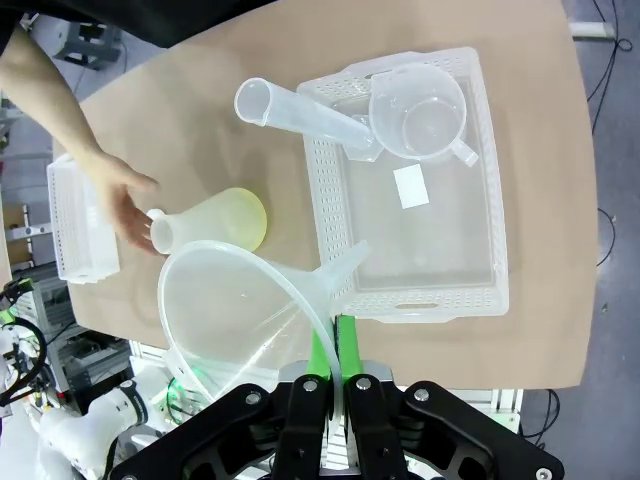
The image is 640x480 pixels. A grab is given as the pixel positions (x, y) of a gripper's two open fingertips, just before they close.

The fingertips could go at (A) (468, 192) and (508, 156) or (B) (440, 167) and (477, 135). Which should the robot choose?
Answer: B

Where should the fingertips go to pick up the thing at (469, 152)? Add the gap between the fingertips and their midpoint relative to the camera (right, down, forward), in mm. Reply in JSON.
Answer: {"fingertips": [[450, 165], [473, 139]], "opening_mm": 37, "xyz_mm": [141, -92, 343]}

